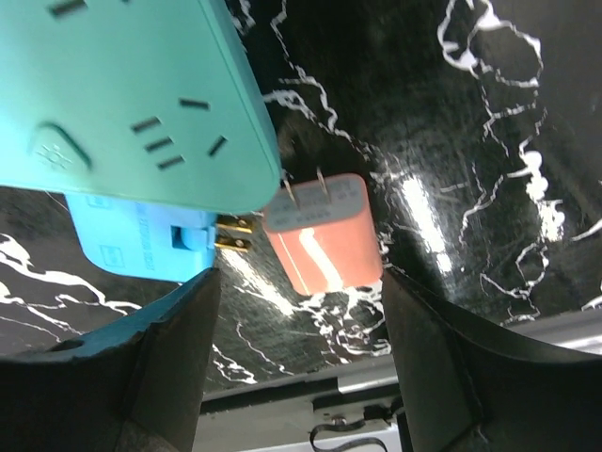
estimated width of the plug at column 318, row 226	40 mm
more distant: the pale green power strip at column 130, row 98 or the plug at column 318, row 226	The plug
